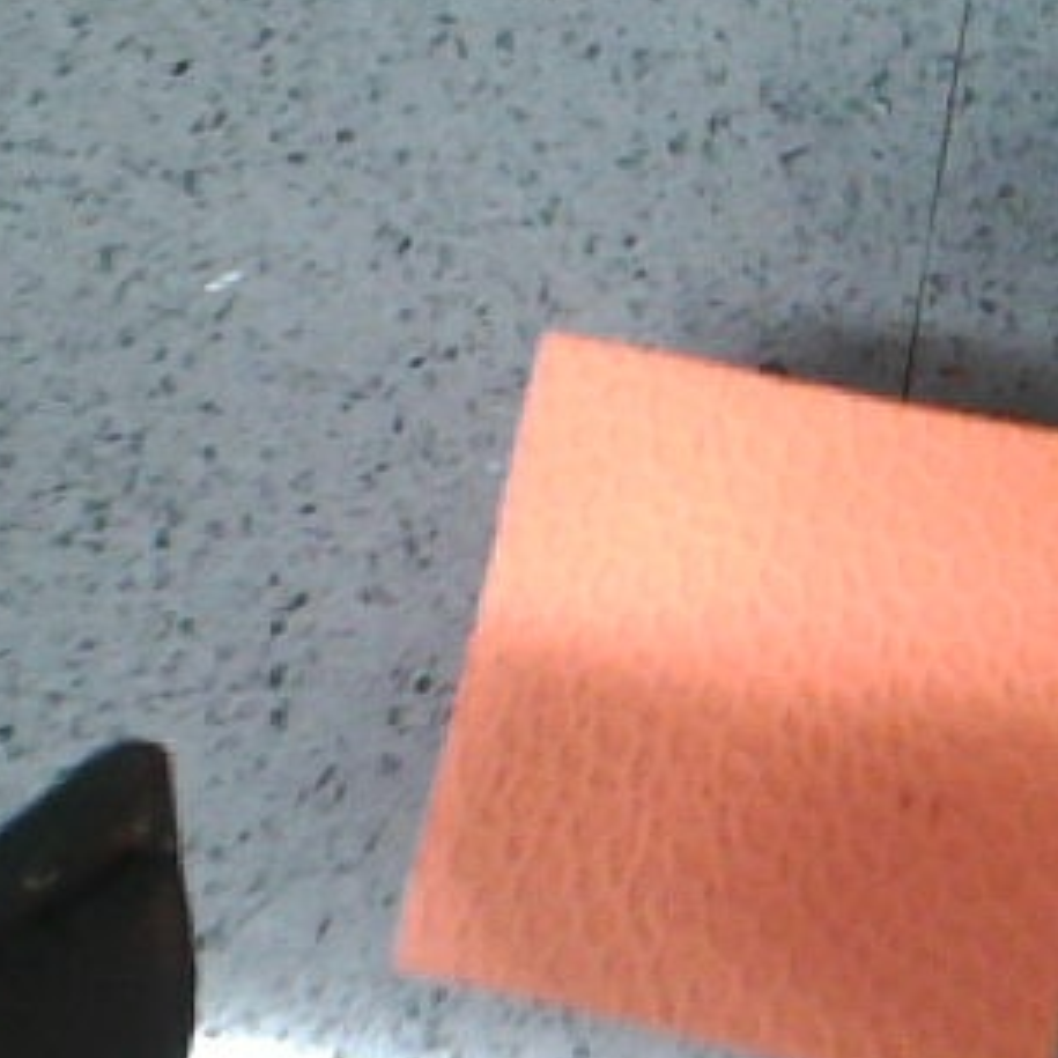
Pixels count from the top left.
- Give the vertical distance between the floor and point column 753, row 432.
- Its height is 6.1 centimeters.
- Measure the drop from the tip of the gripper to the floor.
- The drop is 10.1 centimeters.
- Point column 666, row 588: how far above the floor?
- Its height is 6.1 centimeters.
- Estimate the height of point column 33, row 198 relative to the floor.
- Its height is 0.0 centimeters.
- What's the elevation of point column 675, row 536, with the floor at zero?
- Its height is 6.1 centimeters.
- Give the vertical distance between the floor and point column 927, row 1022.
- It's 6.2 centimeters up.
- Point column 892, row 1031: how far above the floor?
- It's 6.2 centimeters up.
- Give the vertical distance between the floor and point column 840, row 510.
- It's 6.1 centimeters up.
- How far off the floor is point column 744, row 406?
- Its height is 6.0 centimeters.
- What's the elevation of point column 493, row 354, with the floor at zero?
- It's 0.0 centimeters up.
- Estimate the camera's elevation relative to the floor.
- It's 22.2 centimeters up.
